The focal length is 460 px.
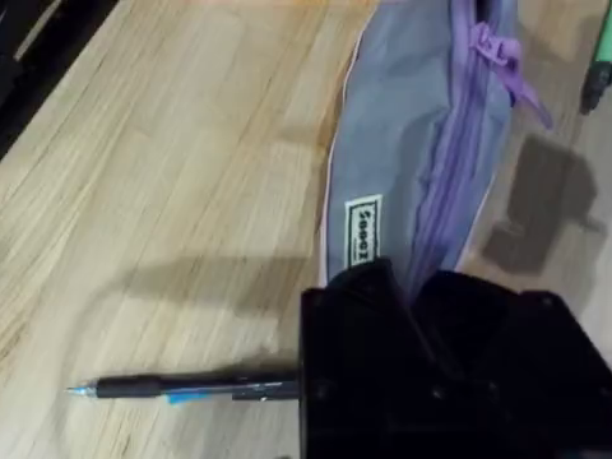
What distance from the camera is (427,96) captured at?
19.4cm

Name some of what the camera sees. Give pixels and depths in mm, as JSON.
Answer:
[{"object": "lavender bag", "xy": [421, 166], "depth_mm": 188}, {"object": "dark pen", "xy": [191, 385], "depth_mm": 254}]

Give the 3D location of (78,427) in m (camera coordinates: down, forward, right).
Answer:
(0.110, 0.251, -0.126)

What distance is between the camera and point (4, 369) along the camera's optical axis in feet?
0.838

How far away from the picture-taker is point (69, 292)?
0.875ft

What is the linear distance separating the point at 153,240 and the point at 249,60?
0.436ft

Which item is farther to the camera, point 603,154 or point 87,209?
point 603,154

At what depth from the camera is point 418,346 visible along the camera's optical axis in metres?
0.139

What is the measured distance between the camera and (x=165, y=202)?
0.282 metres

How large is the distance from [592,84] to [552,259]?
11.9 centimetres

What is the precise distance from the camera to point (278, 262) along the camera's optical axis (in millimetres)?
278

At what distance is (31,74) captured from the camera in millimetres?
282

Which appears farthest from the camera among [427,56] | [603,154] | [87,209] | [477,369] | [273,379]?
[603,154]

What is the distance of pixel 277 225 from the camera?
28.3 cm

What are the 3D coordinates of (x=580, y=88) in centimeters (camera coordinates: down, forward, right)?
(-9.3, 31.4, 18.1)

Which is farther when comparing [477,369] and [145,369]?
[145,369]

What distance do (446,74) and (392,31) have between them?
0.037 m

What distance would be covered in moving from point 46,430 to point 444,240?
0.233 m
